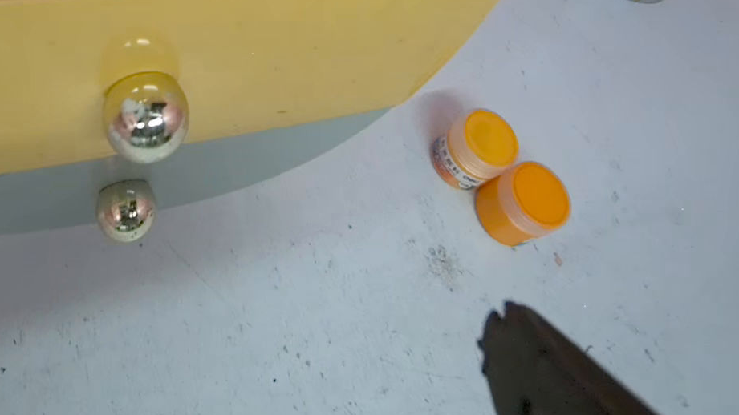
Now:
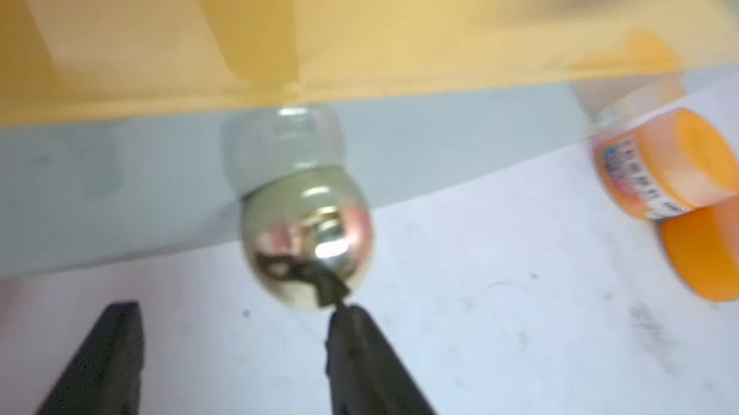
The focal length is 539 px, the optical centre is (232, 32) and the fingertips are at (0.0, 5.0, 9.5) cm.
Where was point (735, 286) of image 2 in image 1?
[511, 232]
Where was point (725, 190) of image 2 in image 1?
[498, 164]
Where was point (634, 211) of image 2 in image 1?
[452, 183]
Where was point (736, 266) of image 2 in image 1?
[507, 218]
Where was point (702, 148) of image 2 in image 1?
[482, 135]
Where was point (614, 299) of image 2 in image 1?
[416, 242]
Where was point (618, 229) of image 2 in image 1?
[437, 196]
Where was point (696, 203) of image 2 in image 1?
[483, 175]
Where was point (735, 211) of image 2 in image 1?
[507, 179]
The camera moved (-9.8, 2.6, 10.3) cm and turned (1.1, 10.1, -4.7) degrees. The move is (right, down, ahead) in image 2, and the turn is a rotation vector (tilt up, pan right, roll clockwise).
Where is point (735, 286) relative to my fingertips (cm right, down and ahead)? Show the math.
In image 1: (511, 232)
Lens distortion: small
Corrected for the turn = (511, 232) rotated by (-1.1, -10.1, 4.7) degrees = (385, 247)
Parallax in x = 385 - 735 = -350 px
Pixels from centre = 385 - 232 = 153 px
Depth = (focal length * move right - pixels from centre * move ahead) / parallax = (539 * (-9.8) - 153 * 10.3) / (-350) = (-5282.2 - 1575.9) / (-350) = -6858.1 / (-350) = 19.6 cm
Right of the camera ~ 18.4 cm
Down from the camera ~ 8.7 cm
Offset = (right, down, depth) - fingertips = (18.4, 8.7, 19.6) - (0.0, 5.0, 9.5) = (18.4, 3.7, 10.1) cm
Would closing now pinch that exact spot? no
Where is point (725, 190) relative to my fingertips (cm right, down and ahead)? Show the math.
In image 1: (498, 164)
Lens distortion: small
Corrected for the turn = (498, 164) rotated by (-1.1, -10.1, 4.7) degrees = (378, 182)
Parallax in x = 378 - 725 = -347 px
Pixels from centre = 378 - 232 = 146 px
Depth = (focal length * move right - pixels from centre * move ahead) / parallax = (539 * (-9.8) - 146 * 10.3) / (-347) = (-5282.2 - 1503.8) / (-347) = -6786 / (-347) = 19.6 cm
Right of the camera ~ 18.0 cm
Down from the camera ~ 5.4 cm
Offset = (right, down, depth) - fingertips = (18.0, 5.4, 19.6) - (0.0, 5.0, 9.5) = (18.0, 0.4, 10.1) cm
Would closing now pinch that exact spot? no
